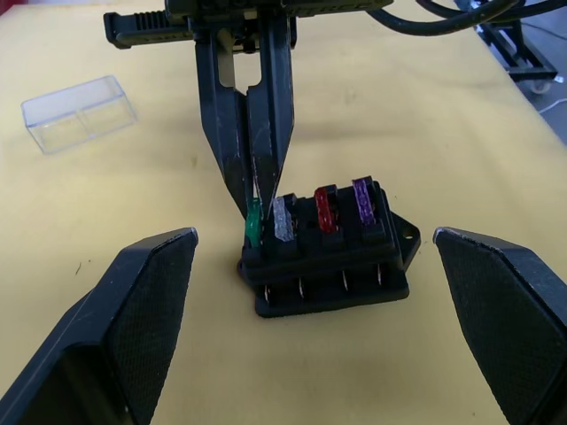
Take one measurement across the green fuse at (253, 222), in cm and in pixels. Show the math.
Actual size ~ 1.9 cm
Edges: (253, 199), (253, 246)
Size in pixels = 246 - 199 = 47 px
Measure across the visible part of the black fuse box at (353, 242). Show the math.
Actual size ~ 7.8 cm
Edges: (240, 260), (419, 233)
Size in pixels = sqrt((419 - 240)**2 + (260 - 233)**2) = 181 px
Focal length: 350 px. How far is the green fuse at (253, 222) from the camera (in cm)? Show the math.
Distance = focal length * actual size / size in pixels = 350 * 1.9 / 47 = 14.1 cm
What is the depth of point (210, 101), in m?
0.126
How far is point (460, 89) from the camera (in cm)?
24.3
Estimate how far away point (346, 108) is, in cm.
23.3
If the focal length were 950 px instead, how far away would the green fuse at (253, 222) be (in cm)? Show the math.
Distance = focal length * actual size / size in pixels = 950 * 1.9 / 47 = 38.4 cm
